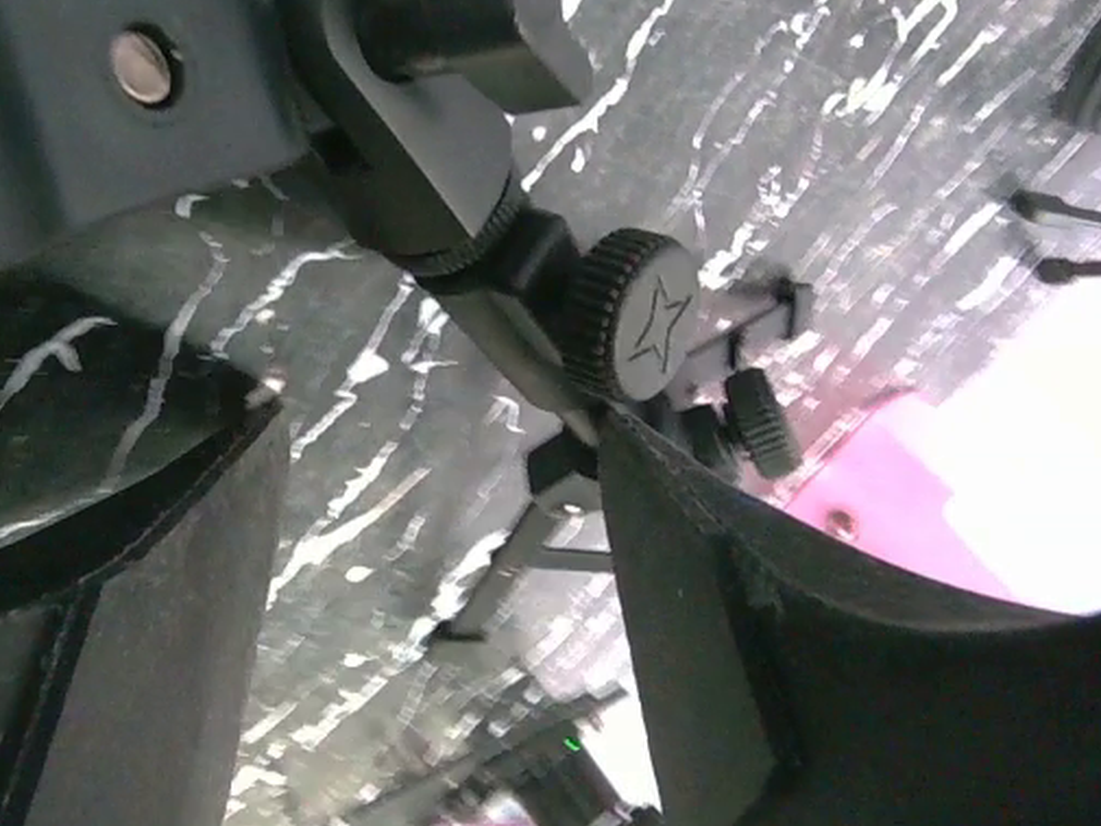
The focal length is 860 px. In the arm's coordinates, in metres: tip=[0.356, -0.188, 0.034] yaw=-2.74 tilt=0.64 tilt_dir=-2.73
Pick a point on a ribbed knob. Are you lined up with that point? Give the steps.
Ribbed knob: pixel (633, 290)
Spot straight below the gripper: (382, 363)
Gap right in the picture ≈ 0.019 m
Gap up in the picture ≈ 0.041 m
Picture right, in the arm's axes = (cos(yaw), sin(yaw)) = (cos(-2.74), sin(-2.74)) = (-0.920, -0.391)
Picture up, in the arm's axes = (-sin(yaw), cos(yaw)) = (0.391, -0.920)
Move = gap right × picture right + gap up × picture up = 0.019 × (-0.920, -0.391) + 0.041 × (0.391, -0.920) = (-0.001, -0.045) m
Target = tip + move = (0.356, -0.188) + (-0.001, -0.045) = (0.355, -0.233) m
Distance to move = √((-0.001)² + (-0.045)²) = 0.045 m
Lined up (within 0.02 m)? 0.045 ≥ 0.02, so no
